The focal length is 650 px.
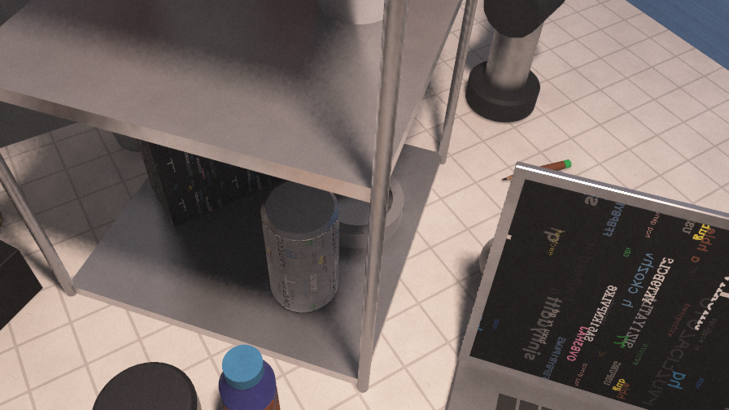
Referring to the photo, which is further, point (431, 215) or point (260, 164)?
point (431, 215)

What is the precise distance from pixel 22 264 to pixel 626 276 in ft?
1.728

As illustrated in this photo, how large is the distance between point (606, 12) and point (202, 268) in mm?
721

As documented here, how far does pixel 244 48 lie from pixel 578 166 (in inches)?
18.45

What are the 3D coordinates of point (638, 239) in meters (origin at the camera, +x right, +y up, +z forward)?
(0.200, -0.025, 0.472)

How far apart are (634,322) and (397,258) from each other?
236 millimetres

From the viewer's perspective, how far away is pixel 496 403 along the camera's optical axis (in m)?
0.567

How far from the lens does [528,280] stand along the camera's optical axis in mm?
521

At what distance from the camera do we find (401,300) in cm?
64.4

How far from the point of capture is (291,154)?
39.2 cm

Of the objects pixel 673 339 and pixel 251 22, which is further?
pixel 673 339

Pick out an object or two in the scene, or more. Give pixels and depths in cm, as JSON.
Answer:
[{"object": "bottle", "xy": [247, 381], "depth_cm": 46.9}, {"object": "can", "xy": [301, 245], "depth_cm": 53.0}]

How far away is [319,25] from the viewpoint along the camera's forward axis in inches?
18.78

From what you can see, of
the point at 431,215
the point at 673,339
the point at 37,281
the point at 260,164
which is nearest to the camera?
the point at 260,164

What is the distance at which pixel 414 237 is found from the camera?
2.267 feet

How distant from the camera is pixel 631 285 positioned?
0.496 m

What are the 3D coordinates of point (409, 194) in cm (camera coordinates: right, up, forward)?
(5.0, 1.2, 71.7)

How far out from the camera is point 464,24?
618 millimetres
